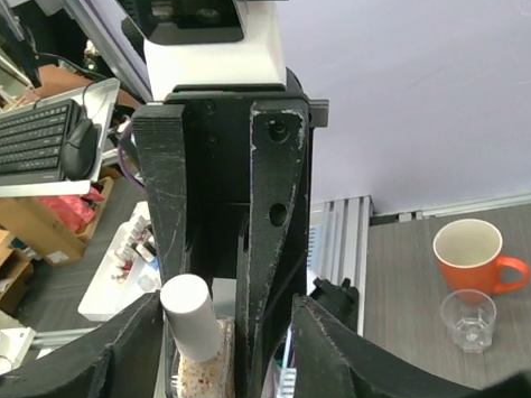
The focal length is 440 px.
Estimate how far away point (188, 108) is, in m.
0.180
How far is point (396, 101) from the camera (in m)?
0.677
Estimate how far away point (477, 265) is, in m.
0.547
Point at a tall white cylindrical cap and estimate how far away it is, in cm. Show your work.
Position in the image: (185, 298)
Edge pixels: (171, 325), (213, 311)
Size in pixels = √((213 − 171)² + (325 − 311)²) = 44 px
Physical size ≈ 1.4 cm
Depth = focal length × physical size ÷ size in pixels = 440 × 1.4 ÷ 44 = 14.0 cm
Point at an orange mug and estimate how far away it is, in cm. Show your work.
Position in the image: (467, 244)
Edge pixels: (461, 220), (497, 293)
Size in pixels = √((497 − 461)² + (293 − 220)²) = 81 px
Physical size ≈ 11.2 cm
Depth = focal length × physical size ÷ size in pixels = 440 × 11.2 ÷ 81 = 60.8 cm
